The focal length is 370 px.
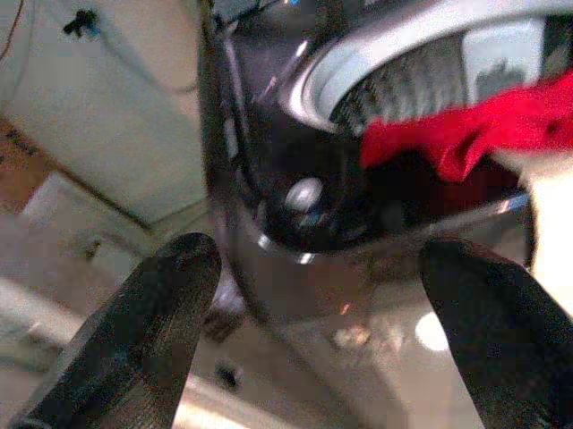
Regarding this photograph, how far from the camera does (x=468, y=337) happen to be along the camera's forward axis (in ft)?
0.261

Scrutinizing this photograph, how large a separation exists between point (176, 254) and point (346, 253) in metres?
0.156

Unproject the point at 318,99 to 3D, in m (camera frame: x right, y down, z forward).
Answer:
(0.039, -0.174, 0.537)

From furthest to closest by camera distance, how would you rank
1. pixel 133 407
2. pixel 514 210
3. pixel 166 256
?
pixel 514 210
pixel 166 256
pixel 133 407

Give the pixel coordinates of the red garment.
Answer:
(466,130)

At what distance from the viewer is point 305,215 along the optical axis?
252 mm

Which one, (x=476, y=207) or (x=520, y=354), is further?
(x=476, y=207)

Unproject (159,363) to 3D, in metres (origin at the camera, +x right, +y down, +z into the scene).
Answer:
(-0.024, 0.026, 0.065)

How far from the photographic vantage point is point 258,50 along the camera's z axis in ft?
1.557

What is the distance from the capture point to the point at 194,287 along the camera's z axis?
3.26 inches

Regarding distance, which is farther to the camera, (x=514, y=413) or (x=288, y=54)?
(x=288, y=54)

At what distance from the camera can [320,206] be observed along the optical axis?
258 millimetres

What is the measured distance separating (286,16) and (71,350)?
0.496 metres

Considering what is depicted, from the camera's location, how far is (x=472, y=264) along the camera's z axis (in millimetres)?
80

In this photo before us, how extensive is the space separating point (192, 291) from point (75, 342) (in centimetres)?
2.6

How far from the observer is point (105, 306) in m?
0.069

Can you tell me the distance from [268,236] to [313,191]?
0.055 metres

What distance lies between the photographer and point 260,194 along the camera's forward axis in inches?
10.41
